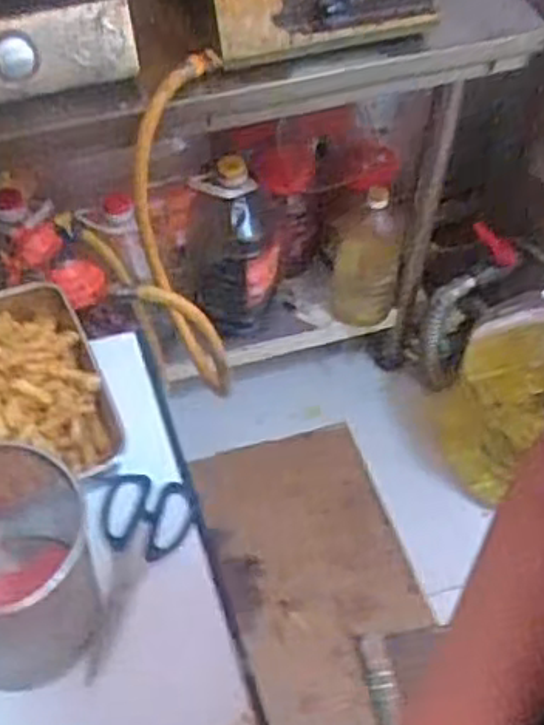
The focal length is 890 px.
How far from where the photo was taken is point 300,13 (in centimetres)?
106.4

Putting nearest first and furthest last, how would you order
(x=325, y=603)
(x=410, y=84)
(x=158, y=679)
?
1. (x=158, y=679)
2. (x=410, y=84)
3. (x=325, y=603)

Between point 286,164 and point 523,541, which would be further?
point 286,164

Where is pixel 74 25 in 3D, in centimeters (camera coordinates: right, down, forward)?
(-22.2, -38.0, 97.9)

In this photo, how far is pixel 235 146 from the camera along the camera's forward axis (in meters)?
1.50

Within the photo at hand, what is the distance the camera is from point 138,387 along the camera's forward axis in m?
1.29

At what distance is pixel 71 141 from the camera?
3.426ft

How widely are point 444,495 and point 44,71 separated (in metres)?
1.03

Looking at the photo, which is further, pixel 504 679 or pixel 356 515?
pixel 356 515

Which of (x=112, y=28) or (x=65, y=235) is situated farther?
(x=65, y=235)

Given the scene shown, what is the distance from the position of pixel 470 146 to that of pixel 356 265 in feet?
0.87

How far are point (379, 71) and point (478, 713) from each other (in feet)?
2.94

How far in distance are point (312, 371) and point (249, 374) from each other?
0.13 meters

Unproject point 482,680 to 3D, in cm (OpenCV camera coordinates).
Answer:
(10.0, 15.2, 43.3)

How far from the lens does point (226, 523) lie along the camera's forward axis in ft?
5.21

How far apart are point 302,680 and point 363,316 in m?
0.63

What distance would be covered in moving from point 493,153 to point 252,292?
1.479 feet

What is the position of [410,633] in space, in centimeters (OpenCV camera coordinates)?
(22.2, 43.7, 145.9)

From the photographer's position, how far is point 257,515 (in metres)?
1.60

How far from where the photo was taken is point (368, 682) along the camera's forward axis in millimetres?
1392

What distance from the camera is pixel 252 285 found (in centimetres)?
151.0

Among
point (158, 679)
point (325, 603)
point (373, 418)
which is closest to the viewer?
point (158, 679)

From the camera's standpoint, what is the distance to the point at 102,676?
708 mm
